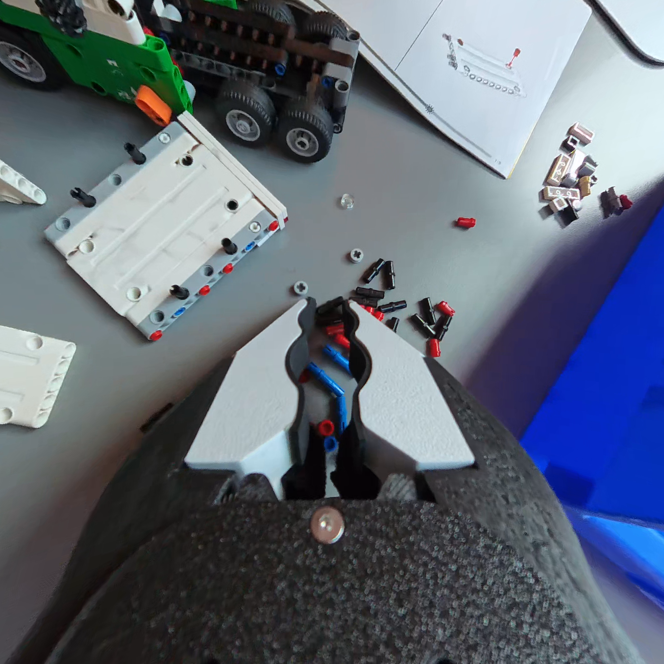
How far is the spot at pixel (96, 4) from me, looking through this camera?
Roughly 105 millimeters from the viewpoint.
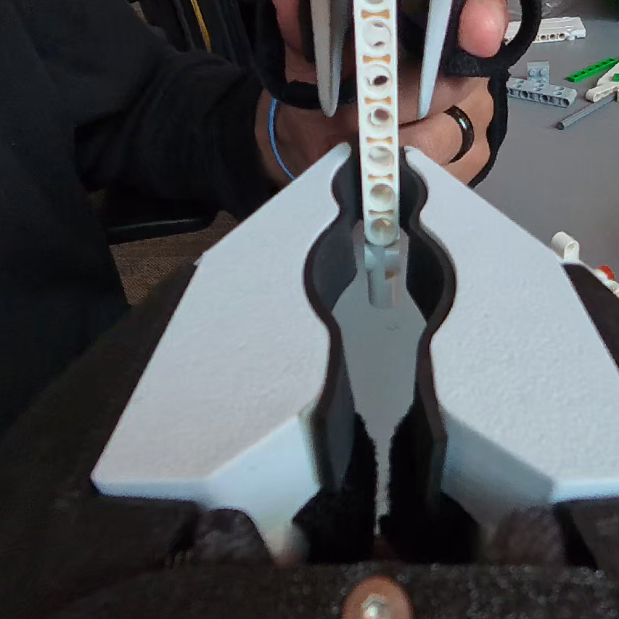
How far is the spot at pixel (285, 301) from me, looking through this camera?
Roughly 90 millimeters from the viewpoint.
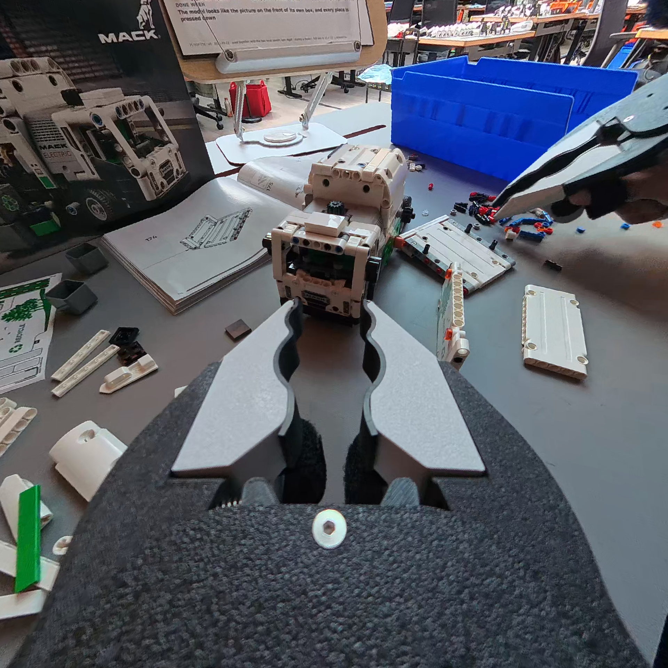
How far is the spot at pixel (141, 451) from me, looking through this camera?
Roughly 66 millimeters from the viewpoint.
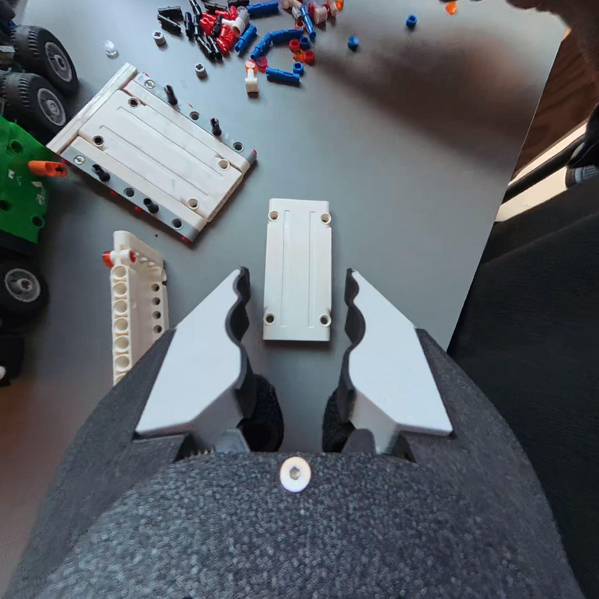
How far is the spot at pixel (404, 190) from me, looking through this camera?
Roughly 175 millimeters from the viewpoint.
